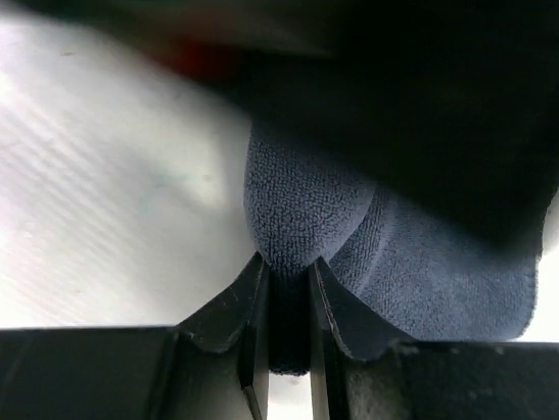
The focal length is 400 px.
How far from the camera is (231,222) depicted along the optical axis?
155 millimetres

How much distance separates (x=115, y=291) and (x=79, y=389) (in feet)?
0.42

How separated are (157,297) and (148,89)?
7.7cm

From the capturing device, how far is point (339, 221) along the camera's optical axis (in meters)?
0.14

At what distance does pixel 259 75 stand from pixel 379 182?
2.33 inches

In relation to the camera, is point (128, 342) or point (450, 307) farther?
point (450, 307)

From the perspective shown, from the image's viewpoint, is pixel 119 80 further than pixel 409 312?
No

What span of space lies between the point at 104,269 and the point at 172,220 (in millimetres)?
30

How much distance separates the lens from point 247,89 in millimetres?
145

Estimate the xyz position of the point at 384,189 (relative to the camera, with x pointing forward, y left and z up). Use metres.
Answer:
(0.152, -0.040, 0.008)

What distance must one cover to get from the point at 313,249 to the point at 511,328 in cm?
11.5

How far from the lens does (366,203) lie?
0.15 m

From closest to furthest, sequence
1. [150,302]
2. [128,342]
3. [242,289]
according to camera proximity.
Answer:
[128,342] < [242,289] < [150,302]

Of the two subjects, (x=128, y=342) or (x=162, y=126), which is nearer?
(x=128, y=342)

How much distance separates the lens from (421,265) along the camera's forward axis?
0.543ft

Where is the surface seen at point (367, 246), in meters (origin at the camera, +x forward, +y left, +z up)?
(0.153, -0.034, -0.014)

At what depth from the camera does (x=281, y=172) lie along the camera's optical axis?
5.19 inches

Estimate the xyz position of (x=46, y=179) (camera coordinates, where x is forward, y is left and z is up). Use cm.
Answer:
(13.9, 8.0, 1.0)

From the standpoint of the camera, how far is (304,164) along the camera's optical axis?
13.4 centimetres

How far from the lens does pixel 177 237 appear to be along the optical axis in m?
0.15

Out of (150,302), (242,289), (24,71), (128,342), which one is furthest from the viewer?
(150,302)

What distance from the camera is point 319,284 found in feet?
0.35
